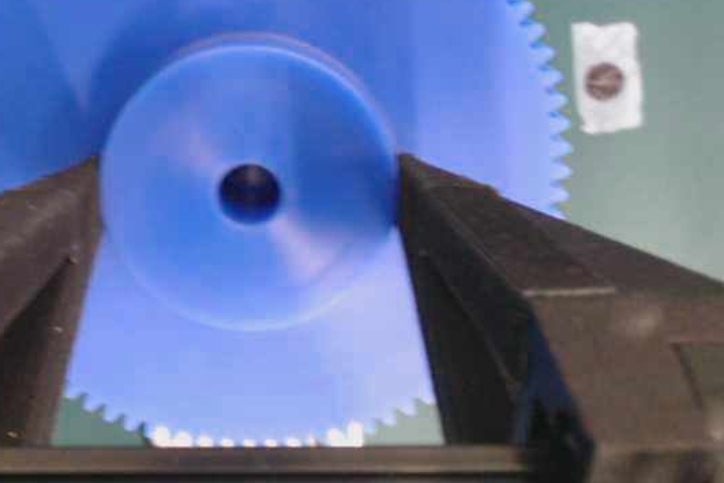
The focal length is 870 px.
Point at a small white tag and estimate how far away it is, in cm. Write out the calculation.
Pixel: (607, 70)
Edge pixels: (603, 26), (613, 131)
Apparent span = √((613 − 603)² + (131 − 26)²) = 105 px
True span ≈ 3.2 cm
Depth = focal length × true span ÷ apparent span = 870 × 3.2 ÷ 105 = 26.5 cm
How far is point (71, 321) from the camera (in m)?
0.15
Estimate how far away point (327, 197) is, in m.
0.16
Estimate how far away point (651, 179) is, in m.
0.27
